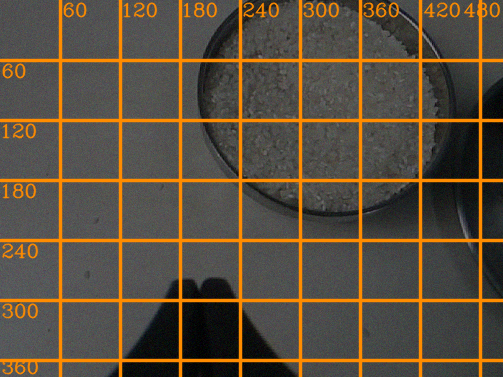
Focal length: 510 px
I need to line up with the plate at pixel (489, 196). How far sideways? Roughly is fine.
18 cm right.
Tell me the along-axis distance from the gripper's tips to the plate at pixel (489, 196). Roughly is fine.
Still 19 cm.
